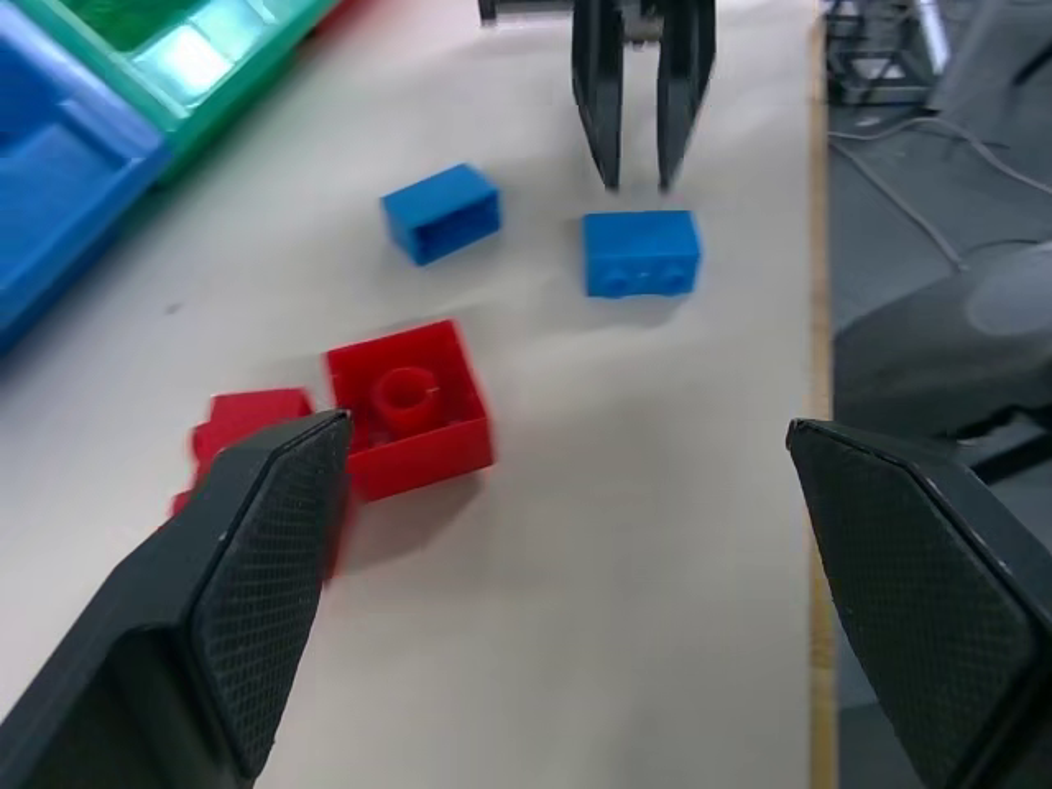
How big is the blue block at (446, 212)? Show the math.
Physical size ≈ 3.7 cm
Edges: (391, 236), (497, 190)
Apparent size = √((497 − 391)² + (236 − 190)²) = 116 px
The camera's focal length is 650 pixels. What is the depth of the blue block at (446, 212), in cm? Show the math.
Distance = focal length × physical size / apparent size = 650 × 3.7 / 116 = 20.7 cm
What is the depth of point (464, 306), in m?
0.19
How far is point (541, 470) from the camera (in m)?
0.15
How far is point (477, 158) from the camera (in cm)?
23.8
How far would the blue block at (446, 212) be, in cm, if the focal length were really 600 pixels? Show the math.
Distance = focal length × physical size / apparent size = 600 × 3.7 / 116 = 19.1 cm
